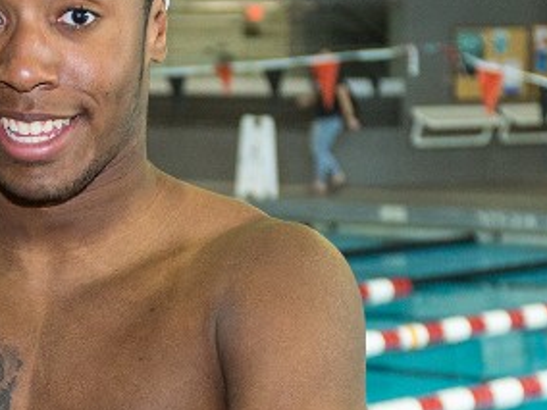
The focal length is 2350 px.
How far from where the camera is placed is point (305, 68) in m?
18.7

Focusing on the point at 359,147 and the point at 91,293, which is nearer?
the point at 91,293

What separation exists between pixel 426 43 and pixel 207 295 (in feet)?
58.9

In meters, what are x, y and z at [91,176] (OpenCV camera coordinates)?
(-0.13, -0.02, 1.63)

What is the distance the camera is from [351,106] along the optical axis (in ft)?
57.7

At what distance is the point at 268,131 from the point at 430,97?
330cm

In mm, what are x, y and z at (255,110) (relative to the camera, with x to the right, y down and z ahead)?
(-152, -776, 19409)

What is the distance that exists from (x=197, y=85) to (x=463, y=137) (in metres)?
2.24

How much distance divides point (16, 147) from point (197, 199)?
167mm

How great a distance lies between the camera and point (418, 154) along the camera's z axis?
19.3 meters

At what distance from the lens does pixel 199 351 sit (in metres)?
1.60

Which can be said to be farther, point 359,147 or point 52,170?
point 359,147

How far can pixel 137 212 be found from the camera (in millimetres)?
1682

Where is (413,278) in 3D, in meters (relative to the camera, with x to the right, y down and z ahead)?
(0.73, 0.38, 12.35)

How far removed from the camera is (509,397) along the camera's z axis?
7.75 m

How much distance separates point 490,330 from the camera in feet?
32.0

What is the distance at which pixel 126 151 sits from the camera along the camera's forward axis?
5.40ft

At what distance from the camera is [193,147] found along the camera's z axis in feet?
65.2

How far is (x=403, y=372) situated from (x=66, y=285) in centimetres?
788

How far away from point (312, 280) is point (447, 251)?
510 inches
